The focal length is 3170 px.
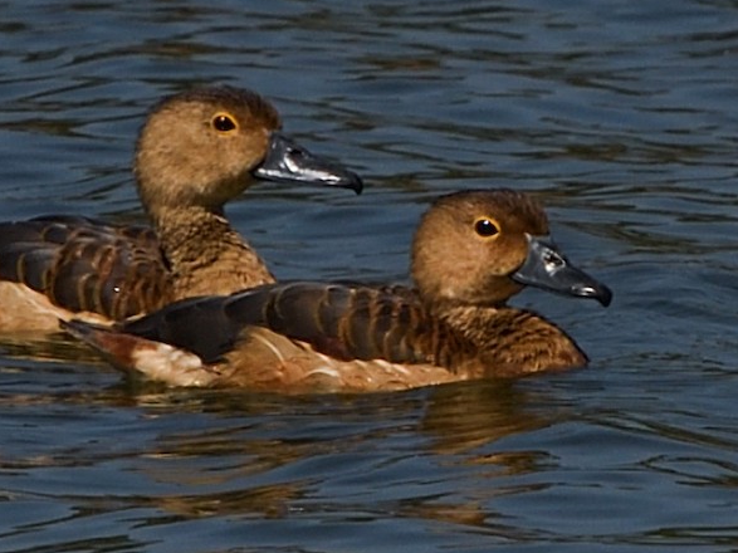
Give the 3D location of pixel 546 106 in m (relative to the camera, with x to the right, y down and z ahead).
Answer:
(1.01, -0.97, 18.04)

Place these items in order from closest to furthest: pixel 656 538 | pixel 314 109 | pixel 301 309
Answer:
pixel 656 538 < pixel 301 309 < pixel 314 109

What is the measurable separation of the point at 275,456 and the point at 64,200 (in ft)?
17.2

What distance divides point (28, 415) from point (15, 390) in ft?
1.82

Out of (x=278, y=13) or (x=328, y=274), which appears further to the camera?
(x=278, y=13)

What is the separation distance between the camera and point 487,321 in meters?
13.3

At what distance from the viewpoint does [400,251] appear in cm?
1559

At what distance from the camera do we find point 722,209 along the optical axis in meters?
16.0

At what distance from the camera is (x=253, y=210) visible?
16.7 m

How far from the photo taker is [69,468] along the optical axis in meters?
11.5

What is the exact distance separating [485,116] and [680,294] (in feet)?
12.3

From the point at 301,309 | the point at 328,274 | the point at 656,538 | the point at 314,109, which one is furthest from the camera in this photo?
the point at 314,109

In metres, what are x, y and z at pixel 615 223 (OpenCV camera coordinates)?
(1.24, -0.27, 15.92)

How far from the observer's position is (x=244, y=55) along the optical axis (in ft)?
62.6

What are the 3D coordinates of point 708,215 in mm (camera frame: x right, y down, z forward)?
(1703, -306, 15929)

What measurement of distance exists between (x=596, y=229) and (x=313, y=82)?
332cm

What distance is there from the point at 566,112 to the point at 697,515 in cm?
734

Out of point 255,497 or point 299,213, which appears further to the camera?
point 299,213

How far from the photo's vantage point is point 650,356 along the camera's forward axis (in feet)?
44.5

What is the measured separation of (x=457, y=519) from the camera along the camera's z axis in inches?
424

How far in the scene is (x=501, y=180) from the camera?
16731 millimetres

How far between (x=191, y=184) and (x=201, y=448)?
8.65 feet

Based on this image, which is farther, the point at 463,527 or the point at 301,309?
the point at 301,309
